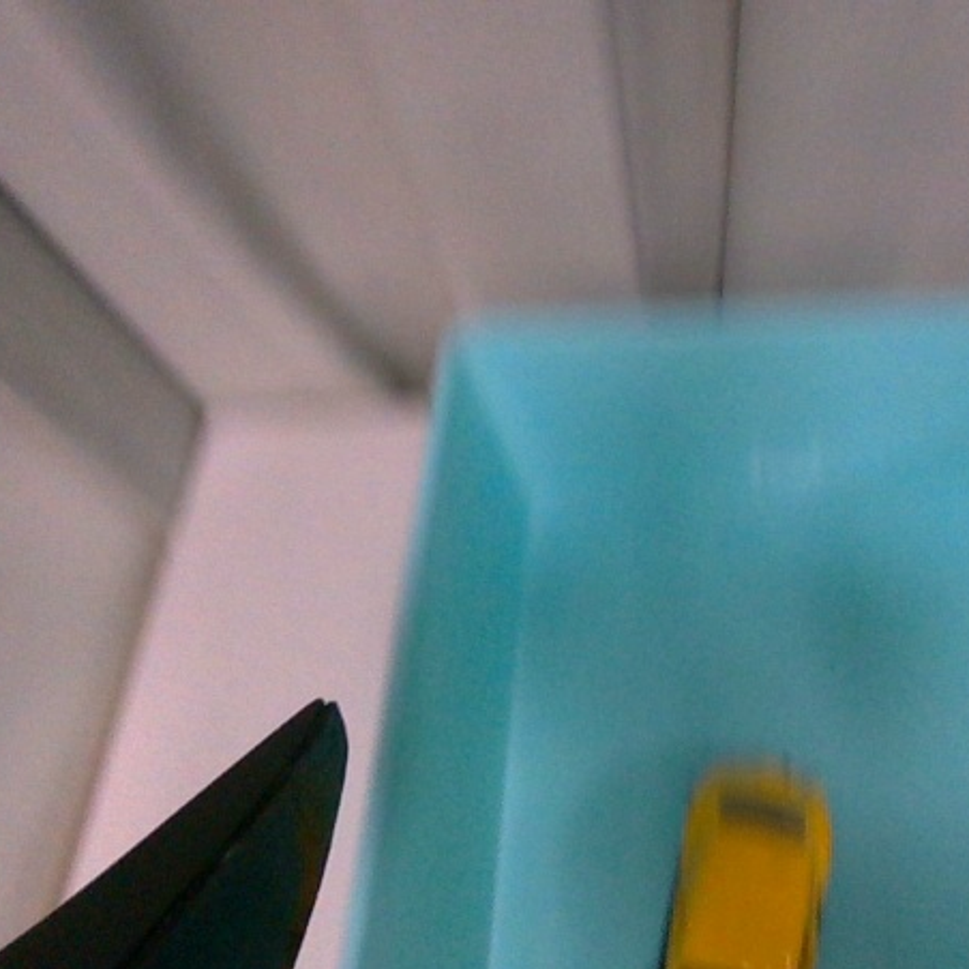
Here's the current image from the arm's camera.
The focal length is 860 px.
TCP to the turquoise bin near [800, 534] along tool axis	22.4 centimetres.
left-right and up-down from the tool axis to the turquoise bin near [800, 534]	Right by 7.8 centimetres; down by 10.8 centimetres.
